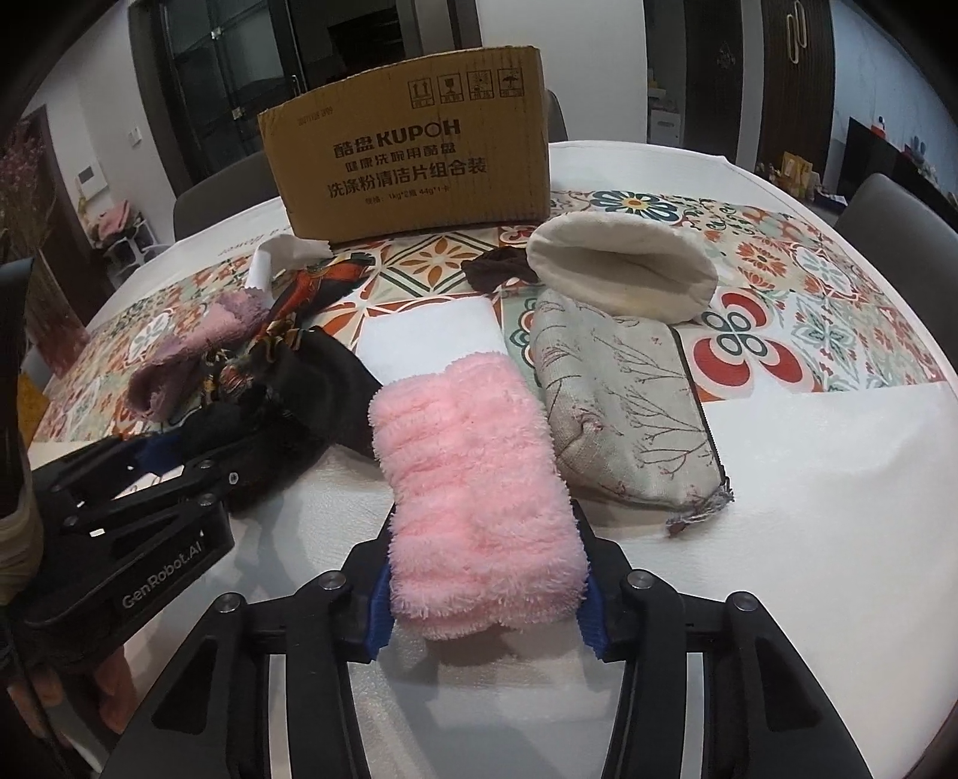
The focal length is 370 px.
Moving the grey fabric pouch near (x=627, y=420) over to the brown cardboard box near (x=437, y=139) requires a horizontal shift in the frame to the left.
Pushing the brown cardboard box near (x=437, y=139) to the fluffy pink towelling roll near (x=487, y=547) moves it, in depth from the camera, closer
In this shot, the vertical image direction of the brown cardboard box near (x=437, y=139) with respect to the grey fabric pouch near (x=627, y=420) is up.
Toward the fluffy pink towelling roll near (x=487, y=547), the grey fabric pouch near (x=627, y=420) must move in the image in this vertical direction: down.
